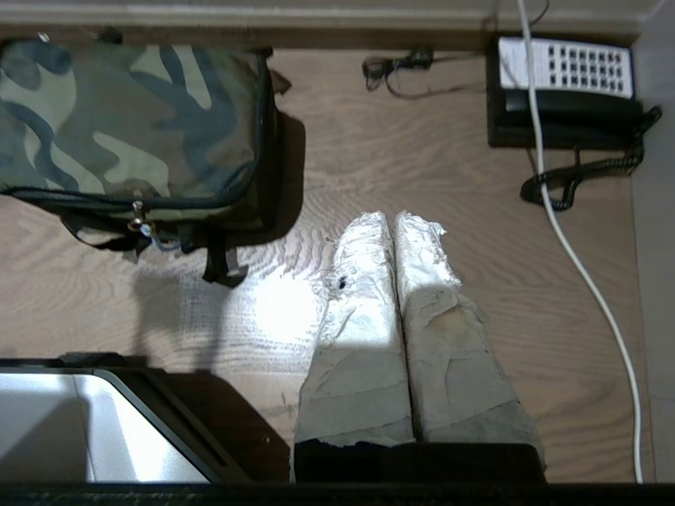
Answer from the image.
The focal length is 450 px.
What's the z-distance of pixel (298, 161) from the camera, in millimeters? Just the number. 704
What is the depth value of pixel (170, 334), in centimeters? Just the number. 66.1
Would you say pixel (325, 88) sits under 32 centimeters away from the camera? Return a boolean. false
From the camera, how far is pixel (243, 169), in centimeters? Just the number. 51.9
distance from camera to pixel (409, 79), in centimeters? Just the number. 72.0
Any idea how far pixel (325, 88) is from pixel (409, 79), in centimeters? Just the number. 13.4
